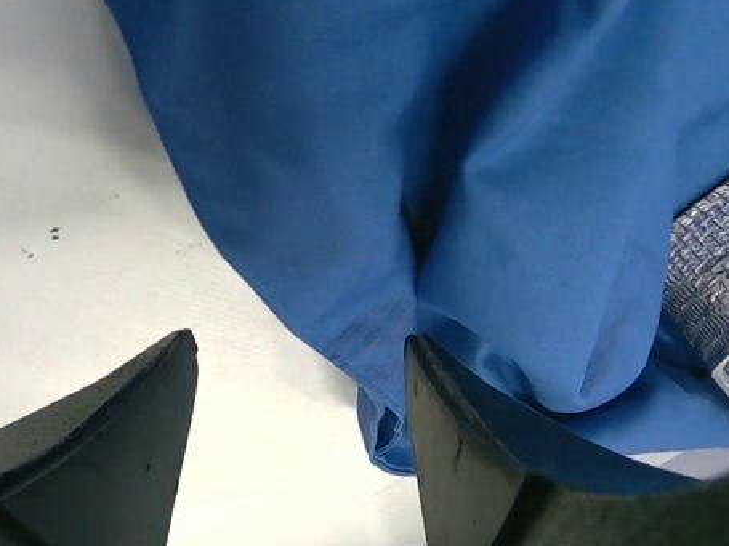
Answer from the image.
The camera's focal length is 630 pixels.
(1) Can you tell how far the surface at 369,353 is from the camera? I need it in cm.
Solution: ~21 cm
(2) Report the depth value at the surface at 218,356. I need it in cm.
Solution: ~25 cm
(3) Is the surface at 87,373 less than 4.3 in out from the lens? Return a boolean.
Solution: False
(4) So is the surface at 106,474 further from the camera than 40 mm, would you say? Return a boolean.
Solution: True
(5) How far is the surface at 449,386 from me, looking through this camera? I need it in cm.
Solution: ~11 cm
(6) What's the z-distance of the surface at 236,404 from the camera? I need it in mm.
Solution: ~287 mm
